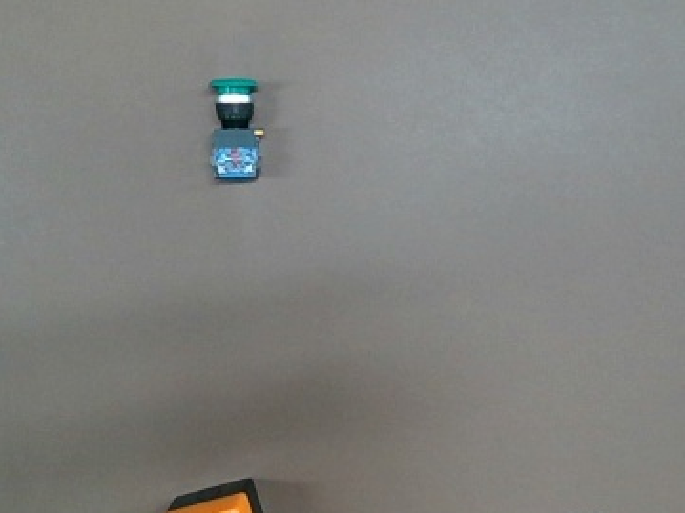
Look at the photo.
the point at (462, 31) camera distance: 0.59 m
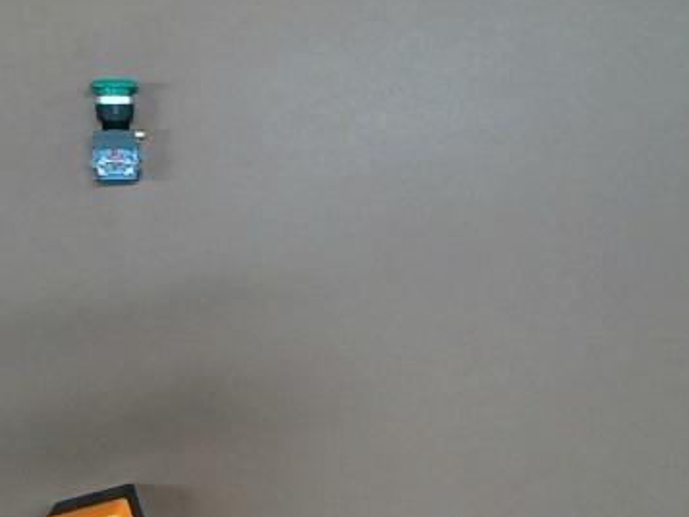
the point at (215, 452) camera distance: 0.62 m
